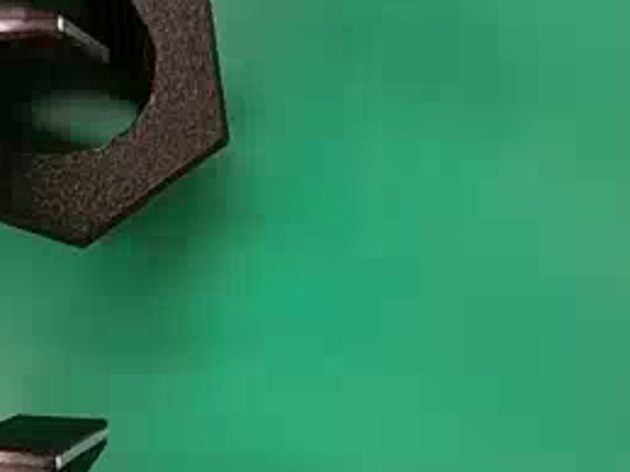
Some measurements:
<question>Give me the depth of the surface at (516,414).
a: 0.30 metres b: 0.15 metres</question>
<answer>a</answer>
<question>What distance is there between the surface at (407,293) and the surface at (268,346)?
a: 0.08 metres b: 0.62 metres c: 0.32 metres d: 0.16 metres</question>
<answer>a</answer>
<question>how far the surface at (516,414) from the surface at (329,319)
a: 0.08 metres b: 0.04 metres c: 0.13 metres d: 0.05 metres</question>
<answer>c</answer>
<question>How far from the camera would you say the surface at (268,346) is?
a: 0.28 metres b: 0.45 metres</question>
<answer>a</answer>
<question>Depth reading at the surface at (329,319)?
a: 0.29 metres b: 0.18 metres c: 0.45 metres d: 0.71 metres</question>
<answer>a</answer>
